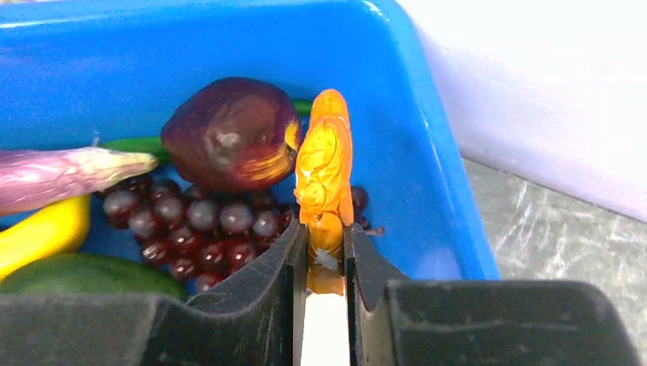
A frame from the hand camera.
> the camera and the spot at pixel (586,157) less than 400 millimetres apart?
yes
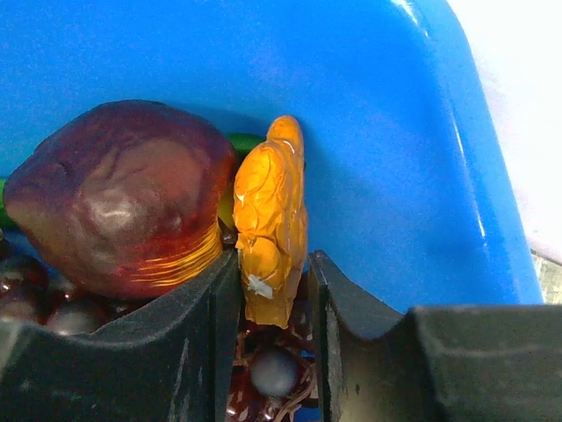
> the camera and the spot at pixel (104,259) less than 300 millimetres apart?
yes
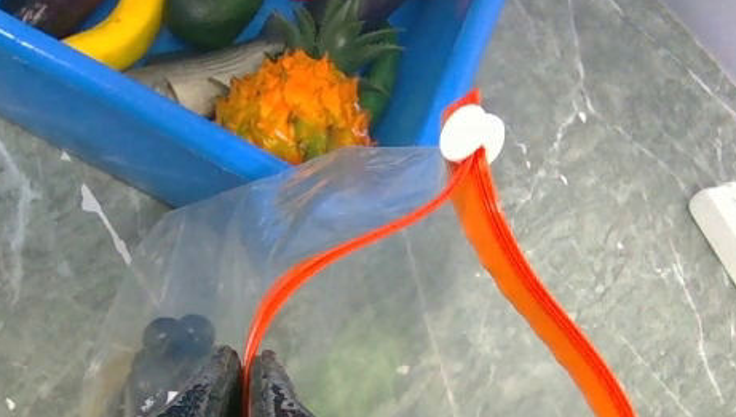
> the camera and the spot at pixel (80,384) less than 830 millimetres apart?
yes
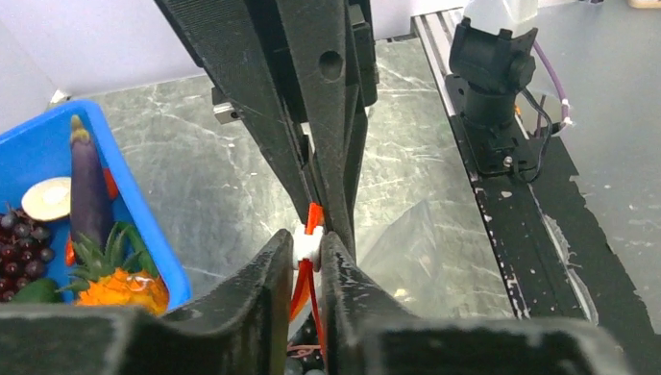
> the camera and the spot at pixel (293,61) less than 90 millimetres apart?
no
